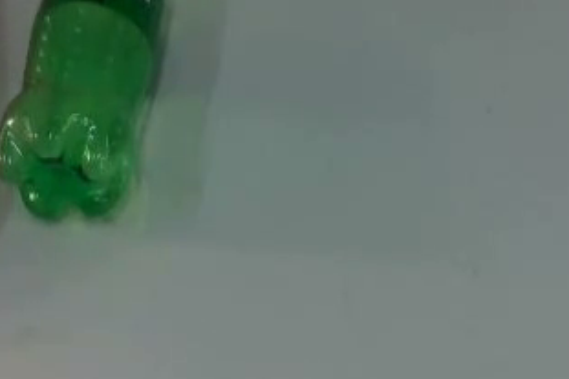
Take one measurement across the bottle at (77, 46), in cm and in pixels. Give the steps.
Real span ≈ 6.0 cm
Edge pixels: (32, 35), (157, 66)
Span in the image = √((157 − 32)² + (66 − 35)²) = 129 px
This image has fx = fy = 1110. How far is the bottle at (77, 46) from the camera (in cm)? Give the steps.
Distance = focal length × real span ÷ span in the image = 1110 × 6.0 ÷ 129 = 51.6 cm
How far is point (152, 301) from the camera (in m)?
0.493
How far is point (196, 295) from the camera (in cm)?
49.4
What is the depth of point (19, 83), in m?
0.589
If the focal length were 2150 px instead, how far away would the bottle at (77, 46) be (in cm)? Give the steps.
Distance = focal length × real span ÷ span in the image = 2150 × 6.0 ÷ 129 = 100.0 cm
